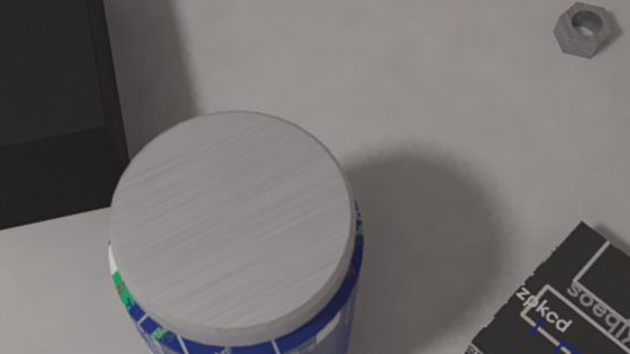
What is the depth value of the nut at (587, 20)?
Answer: approx. 0.479m
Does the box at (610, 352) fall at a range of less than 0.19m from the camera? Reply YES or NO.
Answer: NO
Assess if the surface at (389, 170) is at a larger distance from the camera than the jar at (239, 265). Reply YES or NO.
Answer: YES
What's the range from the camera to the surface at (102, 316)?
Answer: approx. 0.402m
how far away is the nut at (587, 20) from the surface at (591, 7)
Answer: approx. 0.008m
